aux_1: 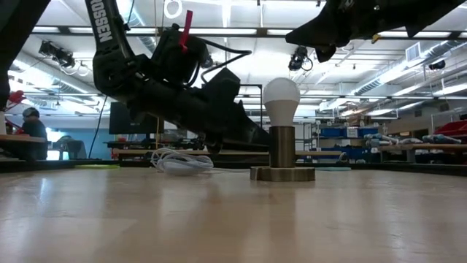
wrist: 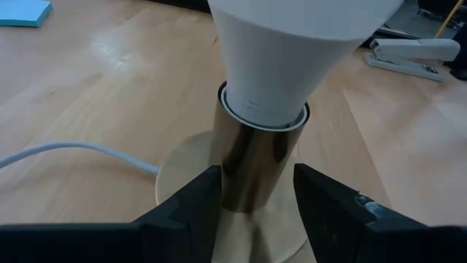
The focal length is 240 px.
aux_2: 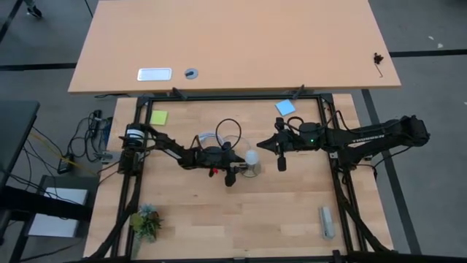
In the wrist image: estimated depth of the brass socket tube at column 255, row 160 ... 98 mm
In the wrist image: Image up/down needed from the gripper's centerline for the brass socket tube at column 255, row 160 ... Up
